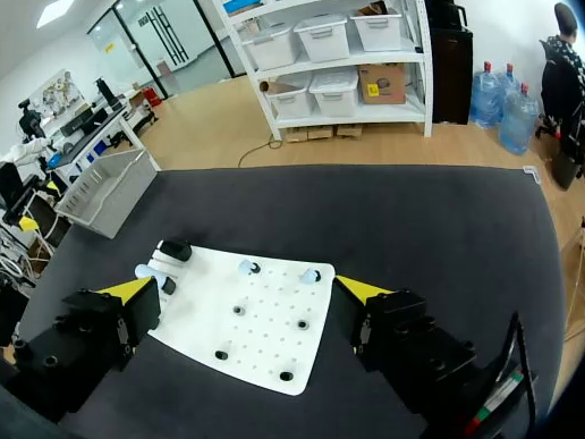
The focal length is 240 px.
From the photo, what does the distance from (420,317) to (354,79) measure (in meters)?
1.597

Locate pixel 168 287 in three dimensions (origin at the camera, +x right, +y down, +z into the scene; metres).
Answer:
(-0.165, 0.098, 0.289)

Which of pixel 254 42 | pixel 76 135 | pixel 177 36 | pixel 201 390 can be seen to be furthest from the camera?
pixel 177 36

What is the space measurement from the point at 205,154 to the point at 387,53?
169.9cm

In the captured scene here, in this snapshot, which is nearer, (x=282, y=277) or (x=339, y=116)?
(x=282, y=277)

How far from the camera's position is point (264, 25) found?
1.399m

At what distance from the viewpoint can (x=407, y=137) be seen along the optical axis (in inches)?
57.36

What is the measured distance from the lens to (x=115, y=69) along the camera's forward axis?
10.103ft

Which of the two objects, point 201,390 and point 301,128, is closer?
point 201,390

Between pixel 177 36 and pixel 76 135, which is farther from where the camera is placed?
pixel 177 36

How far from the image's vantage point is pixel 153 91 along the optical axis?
3442mm

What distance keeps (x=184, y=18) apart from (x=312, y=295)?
4.011 m

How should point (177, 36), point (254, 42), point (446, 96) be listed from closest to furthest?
point (254, 42) < point (446, 96) < point (177, 36)

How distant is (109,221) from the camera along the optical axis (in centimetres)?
41.7

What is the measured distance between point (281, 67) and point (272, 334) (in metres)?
1.476

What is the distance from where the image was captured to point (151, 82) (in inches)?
133.65

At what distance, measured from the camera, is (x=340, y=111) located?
146.3cm

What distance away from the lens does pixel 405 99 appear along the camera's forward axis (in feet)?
4.508

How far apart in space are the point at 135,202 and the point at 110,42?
479.8cm

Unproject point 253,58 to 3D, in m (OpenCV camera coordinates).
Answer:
(-0.210, -1.003, 1.242)

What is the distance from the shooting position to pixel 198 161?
6.478 ft

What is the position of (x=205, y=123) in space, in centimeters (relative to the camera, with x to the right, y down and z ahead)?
(-96.5, -109.5, 243.9)

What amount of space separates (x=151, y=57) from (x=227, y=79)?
1.576m
